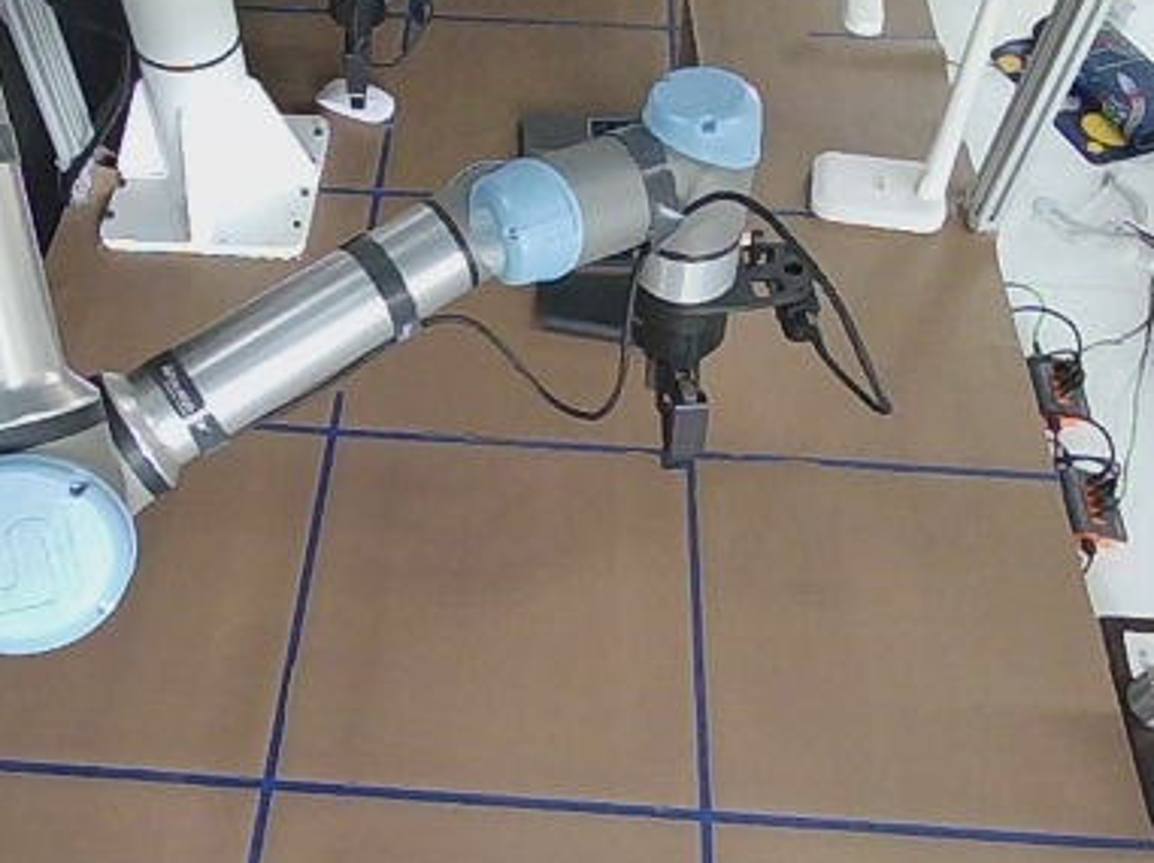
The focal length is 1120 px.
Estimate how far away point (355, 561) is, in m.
1.159
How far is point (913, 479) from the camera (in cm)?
122.1
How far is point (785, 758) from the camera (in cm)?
103.7
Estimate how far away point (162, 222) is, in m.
1.428
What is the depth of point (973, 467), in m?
1.225
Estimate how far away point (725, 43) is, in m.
1.686
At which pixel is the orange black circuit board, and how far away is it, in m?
(1058, 380), 1.383 m
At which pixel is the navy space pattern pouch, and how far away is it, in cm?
(1116, 101), 172.6 cm
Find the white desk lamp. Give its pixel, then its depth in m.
(840, 186), 1.455 m
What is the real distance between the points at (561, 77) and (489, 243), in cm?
100.1
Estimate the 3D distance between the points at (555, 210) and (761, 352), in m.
0.692
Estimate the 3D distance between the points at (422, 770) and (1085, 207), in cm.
127.9
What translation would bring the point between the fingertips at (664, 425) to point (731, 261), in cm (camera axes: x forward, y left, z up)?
-17.3, -1.8, 10.8
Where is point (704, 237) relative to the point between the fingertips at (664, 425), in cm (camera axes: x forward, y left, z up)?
-20.6, 0.7, 11.8
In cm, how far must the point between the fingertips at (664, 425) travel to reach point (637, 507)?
24.5
